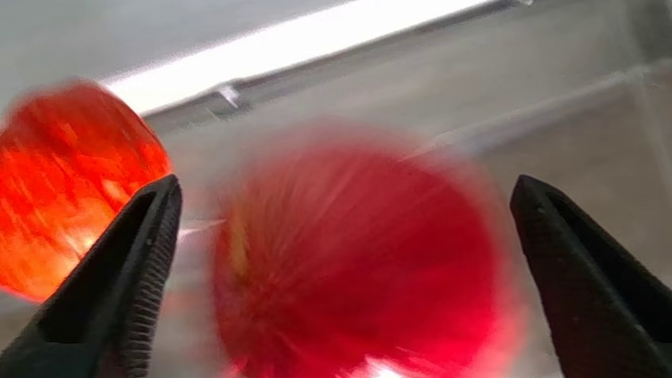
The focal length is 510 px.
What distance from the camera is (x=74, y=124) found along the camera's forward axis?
160 millimetres

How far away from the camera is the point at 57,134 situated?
157 mm

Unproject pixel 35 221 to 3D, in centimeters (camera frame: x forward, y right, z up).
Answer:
(15.4, -9.5, -1.0)

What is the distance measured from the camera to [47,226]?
0.511ft

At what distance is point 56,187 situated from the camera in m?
0.16

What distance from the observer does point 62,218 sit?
15.7 centimetres

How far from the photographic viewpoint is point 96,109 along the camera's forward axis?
16.5 cm

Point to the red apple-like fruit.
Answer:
[352, 291]

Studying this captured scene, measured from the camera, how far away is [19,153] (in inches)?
6.00

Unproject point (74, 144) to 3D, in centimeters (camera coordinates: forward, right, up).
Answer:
(15.8, -8.4, 1.4)

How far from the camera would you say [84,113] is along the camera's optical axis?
0.533 ft
